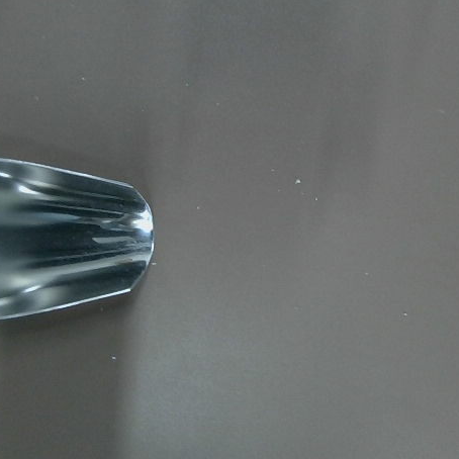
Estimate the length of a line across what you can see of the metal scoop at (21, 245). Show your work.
True size ≈ 9.5 cm
Endpoints: (21, 162), (21, 315)
Apparent size = 315 − 162 = 153 px
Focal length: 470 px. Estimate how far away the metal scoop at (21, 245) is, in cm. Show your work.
Depth = focal length × true size / apparent size = 470 × 9.5 / 153 = 29.2 cm
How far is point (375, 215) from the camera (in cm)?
32.7
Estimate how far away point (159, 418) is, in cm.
33.1
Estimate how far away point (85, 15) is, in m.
0.314
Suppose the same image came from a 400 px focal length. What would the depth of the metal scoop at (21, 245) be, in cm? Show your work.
Depth = focal length × true size / apparent size = 400 × 9.5 / 153 = 24.8 cm
